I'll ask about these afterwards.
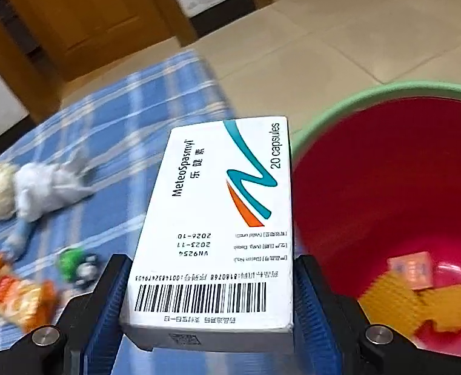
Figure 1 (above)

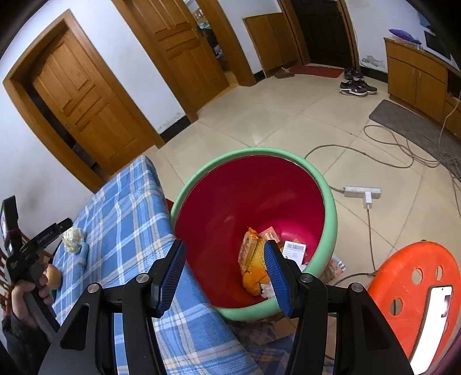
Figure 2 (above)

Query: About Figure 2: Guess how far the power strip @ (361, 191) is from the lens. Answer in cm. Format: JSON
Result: {"estimate_cm": 61.2}
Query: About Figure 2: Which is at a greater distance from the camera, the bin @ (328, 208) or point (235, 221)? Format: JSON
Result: {"estimate": "point (235, 221)"}
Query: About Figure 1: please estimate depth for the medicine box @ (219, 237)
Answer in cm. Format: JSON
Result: {"estimate_cm": 11.2}
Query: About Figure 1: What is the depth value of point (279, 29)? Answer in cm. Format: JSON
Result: {"estimate_cm": 156.1}
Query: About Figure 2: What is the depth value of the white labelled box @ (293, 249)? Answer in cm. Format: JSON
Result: {"estimate_cm": 35.5}
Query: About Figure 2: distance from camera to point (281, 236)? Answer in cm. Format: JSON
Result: {"estimate_cm": 40.9}
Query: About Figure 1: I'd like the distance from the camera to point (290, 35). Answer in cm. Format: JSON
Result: {"estimate_cm": 149.3}
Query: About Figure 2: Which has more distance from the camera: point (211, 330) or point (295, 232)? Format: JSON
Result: {"estimate": "point (295, 232)"}
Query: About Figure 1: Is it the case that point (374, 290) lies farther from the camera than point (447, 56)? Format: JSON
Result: {"estimate": false}
